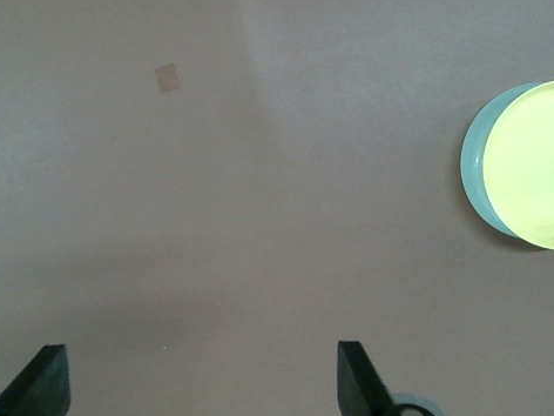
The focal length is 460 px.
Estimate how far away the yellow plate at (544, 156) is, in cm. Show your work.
Physical span ~ 18.1 cm
Edges: (544, 84), (544, 247)
Span in the image = 247 - 84 = 163 px
Distance from the camera = focal length * physical span / span in the image = 460 * 18.1 / 163 = 51.1 cm
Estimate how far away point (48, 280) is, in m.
0.54
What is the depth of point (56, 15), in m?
0.52
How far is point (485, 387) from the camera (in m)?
0.54
